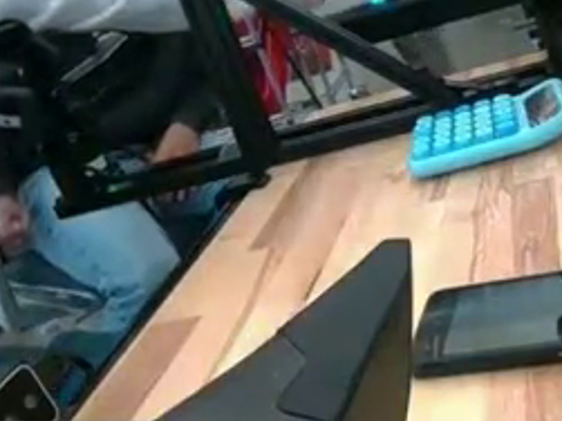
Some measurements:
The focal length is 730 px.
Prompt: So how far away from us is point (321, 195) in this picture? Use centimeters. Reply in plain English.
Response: Approximately 65.5 cm.

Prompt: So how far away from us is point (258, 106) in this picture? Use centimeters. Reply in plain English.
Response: Approximately 80.3 cm.

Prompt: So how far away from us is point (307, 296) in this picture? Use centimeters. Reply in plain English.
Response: Approximately 50.6 cm.

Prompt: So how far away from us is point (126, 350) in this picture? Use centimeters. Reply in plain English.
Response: Approximately 54.7 cm.

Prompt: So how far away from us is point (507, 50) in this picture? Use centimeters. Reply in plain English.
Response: Approximately 72.8 cm.

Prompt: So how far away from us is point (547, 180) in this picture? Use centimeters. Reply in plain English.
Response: Approximately 51.1 cm.

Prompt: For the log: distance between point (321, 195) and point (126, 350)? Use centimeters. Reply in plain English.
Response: Somewhere around 20.8 cm.

